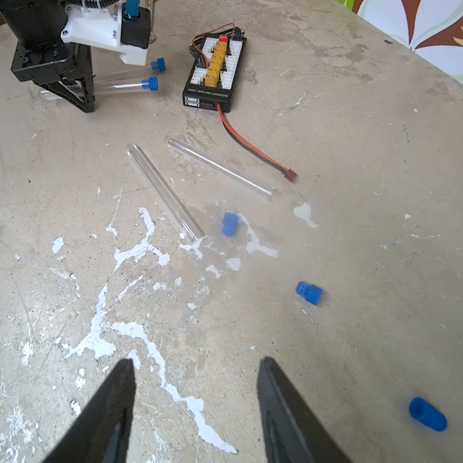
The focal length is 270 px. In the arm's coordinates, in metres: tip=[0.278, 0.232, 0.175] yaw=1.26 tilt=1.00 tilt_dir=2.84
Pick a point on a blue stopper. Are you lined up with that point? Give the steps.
Blue stopper: pixel (424, 411)
Spot straight below the gripper: (197, 384)
Error right in the image ~ 0.176 m
Error up in the image ~ -0.017 m
Image right, in the arm's axes = (cos(yaw), sin(yaw)) = (cos(1.26), sin(1.26)) = (0.306, 0.952)
Image up, in the arm's axes = (-sin(yaw), cos(yaw)) = (-0.952, 0.306)
Move = error right * image right + error up * image up = 0.176 * (0.306, 0.952) + (-0.017) * (-0.952, 0.306) = (0.070, 0.162) m
Goal = tip + move = (0.278, 0.232) + (0.070, 0.162) = (0.348, 0.394) m
Length of the move = sqrt(0.070**2 + 0.162**2) = 0.176 m
Lined up (within 0.02 m)? 0.176 >= 0.02, so no
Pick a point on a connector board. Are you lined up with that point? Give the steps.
Connector board: pixel (208, 92)
Spot straight below the gripper: (197, 384)
Error right in the image ~ 0.016 m
Error up in the image ~ 0.321 m
Image right, in the arm's axes = (cos(yaw), sin(yaw)) = (cos(1.26), sin(1.26)) = (0.306, 0.952)
Image up, in the arm's axes = (-sin(yaw), cos(yaw)) = (-0.952, 0.306)
Move = error right * image right + error up * image up = 0.016 * (0.306, 0.952) + 0.321 * (-0.952, 0.306) = (-0.301, 0.113) m
Goal = tip + move = (0.278, 0.232) + (-0.301, 0.113) = (-0.023, 0.345) m
Length of the move = sqrt((-0.301)**2 + 0.113**2) = 0.322 m
Lined up (within 0.02 m)? 0.322 >= 0.02, so no
